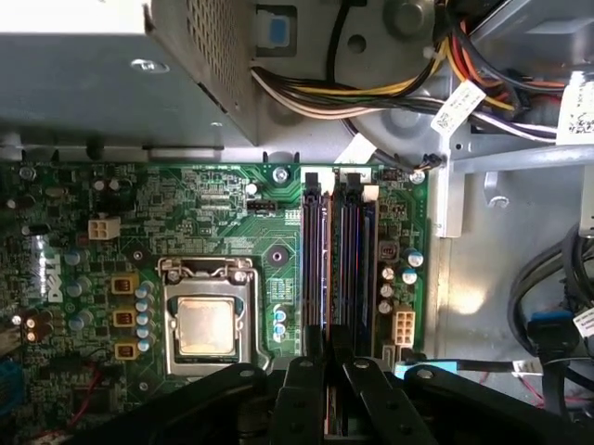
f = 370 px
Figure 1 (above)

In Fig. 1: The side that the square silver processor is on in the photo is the left.
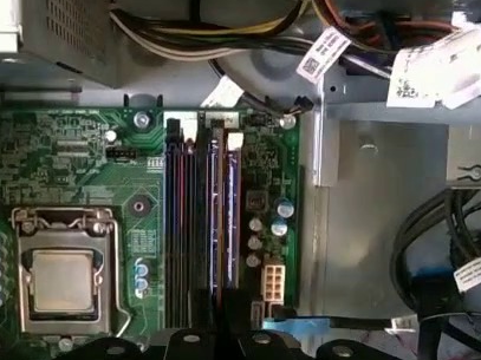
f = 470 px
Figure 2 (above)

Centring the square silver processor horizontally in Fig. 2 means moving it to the right.
